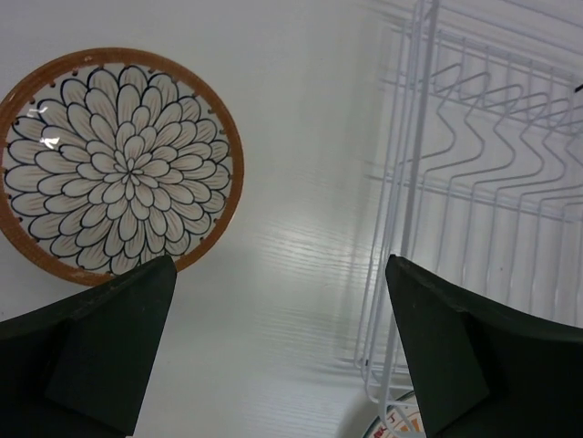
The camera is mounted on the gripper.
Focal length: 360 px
In a straight line, is the dish rack at (x=480, y=204) more than 50 centimetres from where the gripper's fingertips are? Write 1 for yes and 0 for no.
0
If the dish rack at (x=480, y=204) stays put, which way does the plate at (x=122, y=151) go to reach it, right or left?
right
Would the gripper's fingertips be short of the plate at (x=122, y=151) after a 8 centimetres push forward? Write 1 for yes and 0 for no.
1
